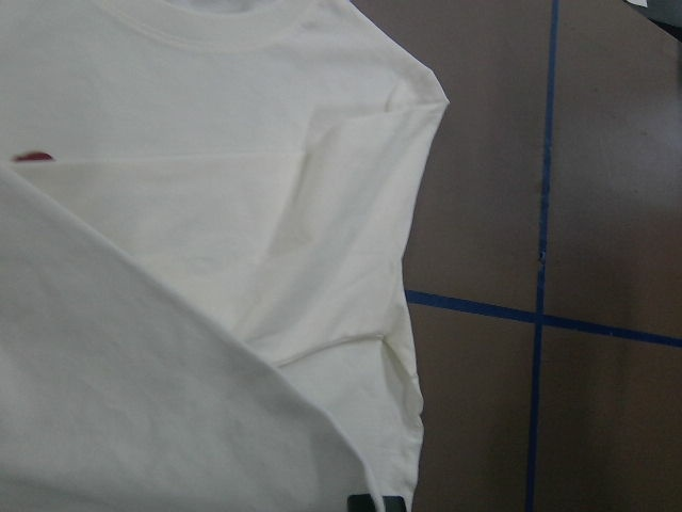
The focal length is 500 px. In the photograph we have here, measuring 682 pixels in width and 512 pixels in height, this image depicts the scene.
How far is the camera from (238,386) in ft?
0.674

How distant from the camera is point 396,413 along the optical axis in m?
0.363

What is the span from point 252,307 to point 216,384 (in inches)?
4.55

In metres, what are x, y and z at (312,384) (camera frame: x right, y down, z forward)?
(-0.020, 0.085, 0.338)

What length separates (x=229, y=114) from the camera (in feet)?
1.090

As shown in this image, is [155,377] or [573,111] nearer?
[155,377]

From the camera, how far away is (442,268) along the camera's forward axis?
41.0 cm

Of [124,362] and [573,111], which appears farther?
[573,111]

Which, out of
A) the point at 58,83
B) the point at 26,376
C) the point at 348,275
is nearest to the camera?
the point at 26,376

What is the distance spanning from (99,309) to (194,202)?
12.7 cm

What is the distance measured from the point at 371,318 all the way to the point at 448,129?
185 millimetres

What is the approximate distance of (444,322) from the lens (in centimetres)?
40.5

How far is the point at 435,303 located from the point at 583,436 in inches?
8.58

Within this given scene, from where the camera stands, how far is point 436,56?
1.423 ft

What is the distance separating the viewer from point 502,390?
16.85 inches

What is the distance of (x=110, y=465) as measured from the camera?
201 mm

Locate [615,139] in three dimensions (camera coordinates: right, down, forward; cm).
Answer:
(30.7, -13.4, 55.5)

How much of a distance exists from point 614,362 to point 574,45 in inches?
13.42

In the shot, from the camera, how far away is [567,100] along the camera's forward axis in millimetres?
519

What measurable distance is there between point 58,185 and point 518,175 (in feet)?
1.247

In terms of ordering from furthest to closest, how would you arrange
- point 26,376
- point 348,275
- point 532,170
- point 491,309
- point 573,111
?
point 573,111
point 532,170
point 491,309
point 348,275
point 26,376

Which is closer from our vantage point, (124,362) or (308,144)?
(124,362)

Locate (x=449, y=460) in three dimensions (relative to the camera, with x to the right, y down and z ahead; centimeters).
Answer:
(8.5, 15.9, 39.2)
